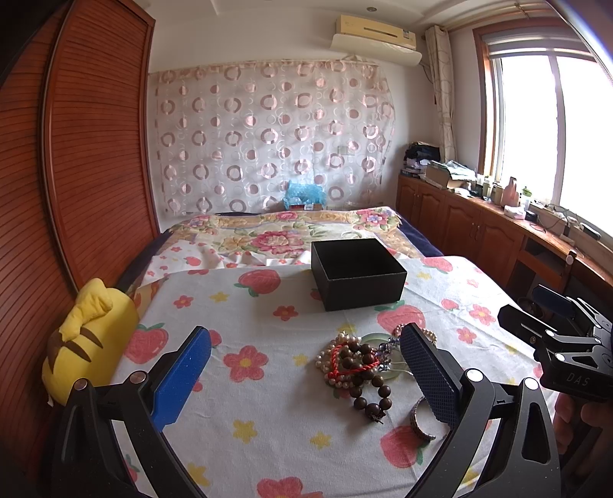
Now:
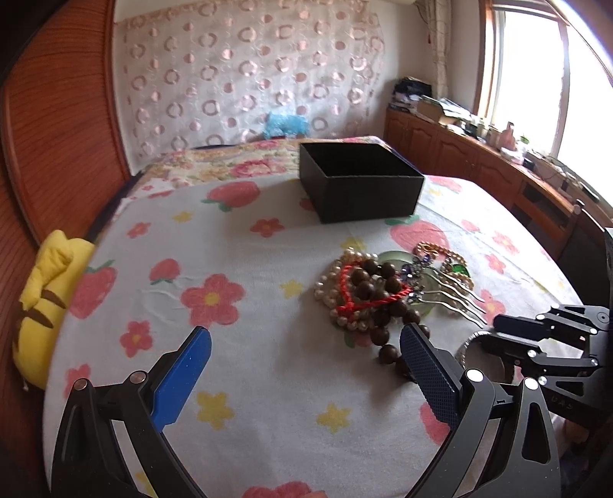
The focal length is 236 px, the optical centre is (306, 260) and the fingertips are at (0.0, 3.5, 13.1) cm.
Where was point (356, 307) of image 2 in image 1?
[341, 373]
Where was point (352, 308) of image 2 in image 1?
[337, 373]
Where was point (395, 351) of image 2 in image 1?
[365, 402]
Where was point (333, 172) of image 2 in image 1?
[333, 275]
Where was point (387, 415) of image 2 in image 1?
[356, 441]
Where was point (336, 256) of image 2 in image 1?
[333, 337]
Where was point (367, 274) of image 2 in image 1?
[351, 352]
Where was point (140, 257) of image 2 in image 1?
[187, 324]
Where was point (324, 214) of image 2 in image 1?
[327, 305]
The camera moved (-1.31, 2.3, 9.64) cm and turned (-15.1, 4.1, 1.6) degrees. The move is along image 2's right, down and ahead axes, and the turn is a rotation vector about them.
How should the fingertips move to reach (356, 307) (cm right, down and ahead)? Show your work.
Match in image 1: (341, 373)
Lens distortion: small
With the camera's turn undone = (341, 373) rotated by (15.1, -4.1, -1.6) degrees = (324, 302)
Shift in x = 324 - 356 = -32 px
Pixels from centre = 324 - 306 = 18 px
Depth = (focal length × move right - pixels from centre × move ahead) / shift = (236 × (-1.31) - 18 × 9.64) / (-32) = (-309.16 - 173.52) / (-32) = -482.68 / (-32) = 15.1 cm
Right of the camera = (x - centre x) × depth / focal length = (356 - 306) × 15.1 / 236 = 3.2 cm
Down from the camera = (y - centre y) × depth / focal length = (307 - 260) × 15.1 / 236 = 3.0 cm
Offset = (right, down, depth) - fingertips = (3.2, 3.0, 15.1) - (0.0, 3.5, 13.1) = (3.2, -0.5, 2.0) cm
Between the fingers? no
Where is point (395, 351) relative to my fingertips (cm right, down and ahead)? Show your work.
Match in image 1: (365, 402)
Lens distortion: noticeable, but triangulation still works here
With the camera's turn undone = (365, 402) rotated by (15.1, -4.1, -1.6) degrees = (345, 325)
Shift in x = 345 - 395 = -50 px
Pixels from centre = 345 - 306 = 39 px
Depth = (focal length × move right - pixels from centre × move ahead) / shift = (236 × (-1.31) - 39 × 9.64) / (-50) = (-309.16 - 375.96) / (-50) = -685.12 / (-50) = 13.7 cm
Right of the camera ≈ 5.8 cm
Down from the camera ≈ 5.9 cm
Offset = (right, down, depth) - fingertips = (5.8, 5.9, 13.7) - (0.0, 3.5, 13.1) = (5.8, 2.4, 0.6) cm
Between the fingers? no
